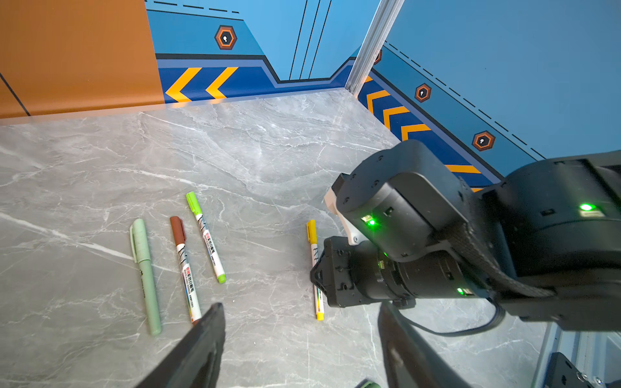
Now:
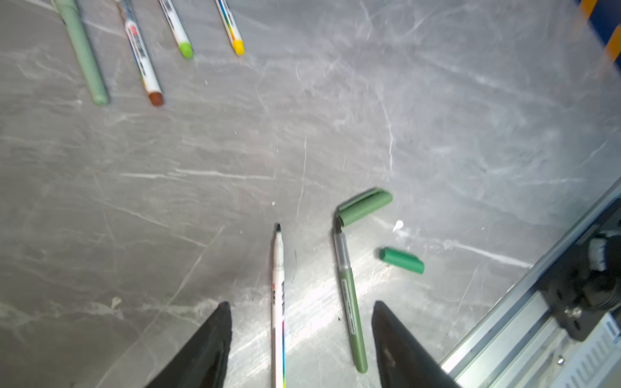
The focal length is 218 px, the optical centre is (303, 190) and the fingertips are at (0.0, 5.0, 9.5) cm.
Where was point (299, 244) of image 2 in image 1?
out of view
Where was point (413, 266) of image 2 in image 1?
out of view
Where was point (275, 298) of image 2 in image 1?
out of view
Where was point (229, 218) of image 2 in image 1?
out of view
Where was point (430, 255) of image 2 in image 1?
out of view
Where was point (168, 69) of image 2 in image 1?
[207, 294]
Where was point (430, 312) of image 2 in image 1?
out of view
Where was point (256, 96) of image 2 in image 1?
[270, 306]
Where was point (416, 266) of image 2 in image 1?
out of view
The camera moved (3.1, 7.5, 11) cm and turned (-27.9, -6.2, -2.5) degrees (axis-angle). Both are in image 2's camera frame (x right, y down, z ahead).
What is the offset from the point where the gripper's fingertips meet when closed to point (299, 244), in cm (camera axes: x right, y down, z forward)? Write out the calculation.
In image 1: out of view, so can't triangulate
Depth by eye ≈ 19.4 cm
Right of the camera ≈ -0.4 cm
Down from the camera ≈ 4.5 cm
From the fingertips = (right, down, depth) - fingertips = (-0.4, 4.5, 19.4) - (0.0, 5.0, 9.5) = (-0.4, -0.5, 9.9) cm
Would closing now pinch that exact spot? no
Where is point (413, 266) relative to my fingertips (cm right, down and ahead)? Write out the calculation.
In image 1: out of view, so can't triangulate
Depth by eye ≈ 20.3 cm
Right of the camera ≈ 10.3 cm
Down from the camera ≈ 6.7 cm
From the fingertips = (right, down, depth) - fingertips = (10.3, 6.7, 20.3) - (0.0, 5.0, 9.5) = (10.3, 1.7, 10.8) cm
Would closing now pinch that exact spot? no
